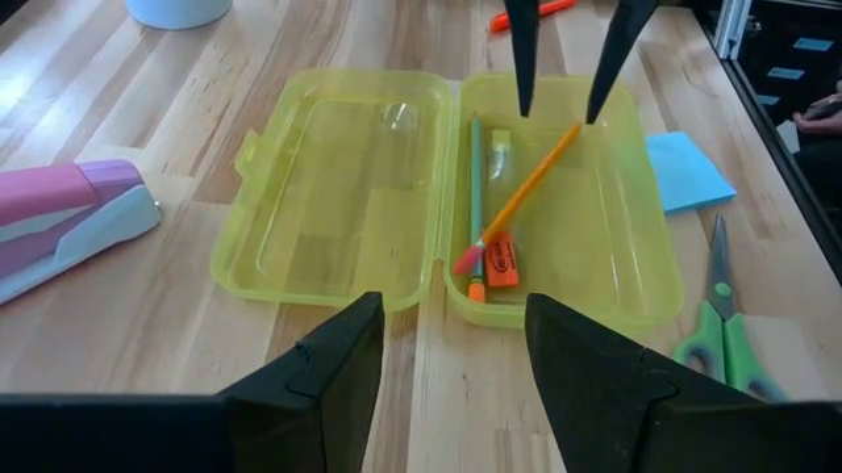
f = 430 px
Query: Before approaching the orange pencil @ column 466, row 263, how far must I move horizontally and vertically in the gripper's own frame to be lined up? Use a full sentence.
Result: The gripper should go 1.7 cm to the right and 5.5 cm down.
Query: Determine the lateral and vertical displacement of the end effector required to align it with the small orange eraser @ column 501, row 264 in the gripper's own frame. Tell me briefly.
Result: It's 4.2 cm to the right and 5.8 cm down.
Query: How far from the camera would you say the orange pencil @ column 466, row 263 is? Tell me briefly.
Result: Roughly 28.2 cm from the viewpoint.
